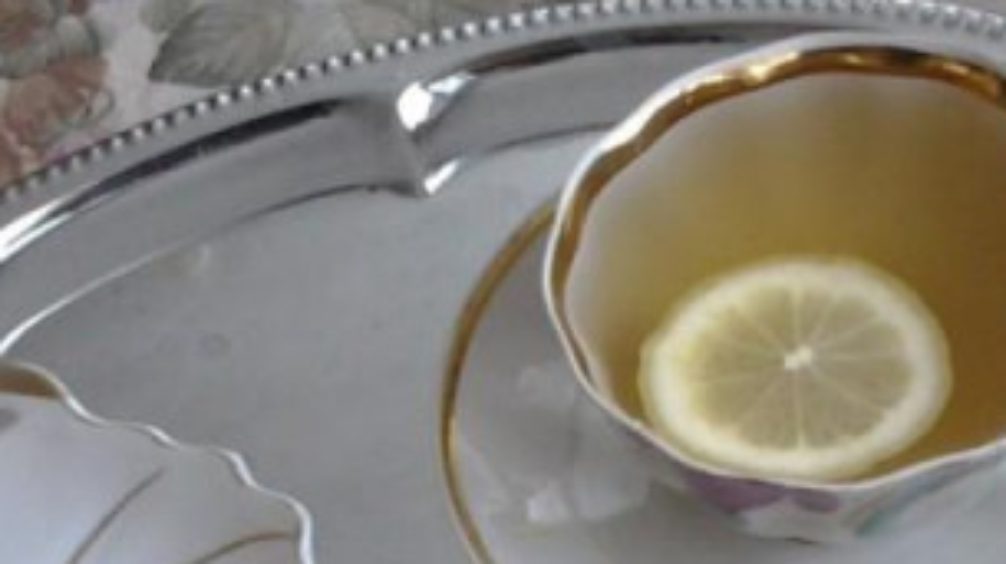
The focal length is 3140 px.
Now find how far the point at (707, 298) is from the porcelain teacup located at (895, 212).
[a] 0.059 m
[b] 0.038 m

[b] 0.038 m

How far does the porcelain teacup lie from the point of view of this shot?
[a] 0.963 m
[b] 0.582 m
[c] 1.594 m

[b] 0.582 m

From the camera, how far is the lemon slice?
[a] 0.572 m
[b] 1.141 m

[a] 0.572 m

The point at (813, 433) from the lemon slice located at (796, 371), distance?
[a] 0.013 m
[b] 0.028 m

[a] 0.013 m

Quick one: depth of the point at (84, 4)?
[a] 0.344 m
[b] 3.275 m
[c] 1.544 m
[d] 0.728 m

[d] 0.728 m

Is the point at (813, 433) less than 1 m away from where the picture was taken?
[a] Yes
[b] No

[a] Yes

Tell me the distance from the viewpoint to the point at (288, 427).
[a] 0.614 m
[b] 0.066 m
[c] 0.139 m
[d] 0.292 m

[a] 0.614 m

